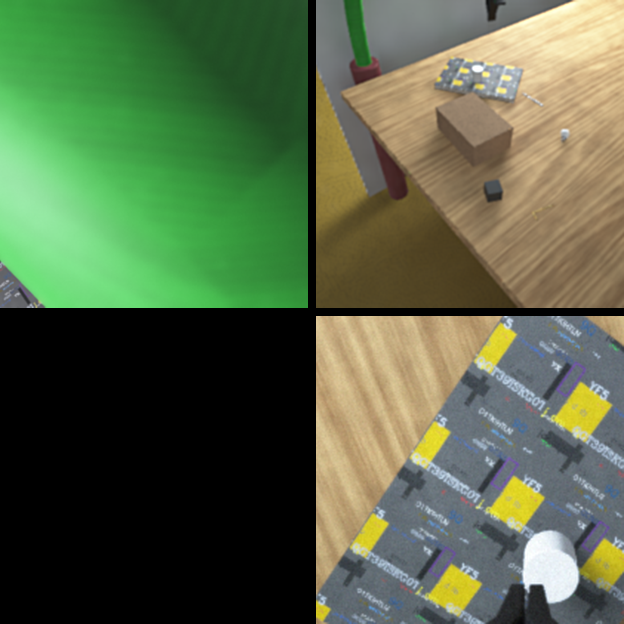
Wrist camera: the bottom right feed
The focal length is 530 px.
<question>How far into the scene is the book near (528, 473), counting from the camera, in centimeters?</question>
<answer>30.8 cm</answer>
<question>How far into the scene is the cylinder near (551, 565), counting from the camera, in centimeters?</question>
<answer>27.7 cm</answer>
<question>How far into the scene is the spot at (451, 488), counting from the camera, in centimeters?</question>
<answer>31.5 cm</answer>
